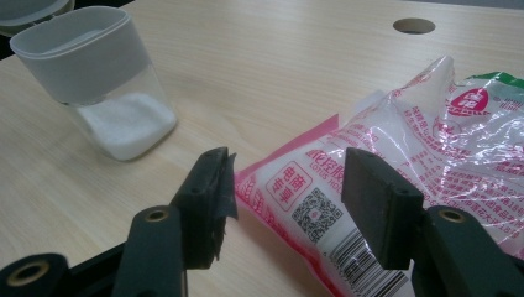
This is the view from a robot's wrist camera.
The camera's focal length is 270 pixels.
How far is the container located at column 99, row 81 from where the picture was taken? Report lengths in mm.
186 mm
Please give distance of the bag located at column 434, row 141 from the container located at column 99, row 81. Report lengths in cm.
21.6 cm
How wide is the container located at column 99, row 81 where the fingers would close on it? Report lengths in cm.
7.2 cm
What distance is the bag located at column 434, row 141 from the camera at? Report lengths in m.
0.145 m
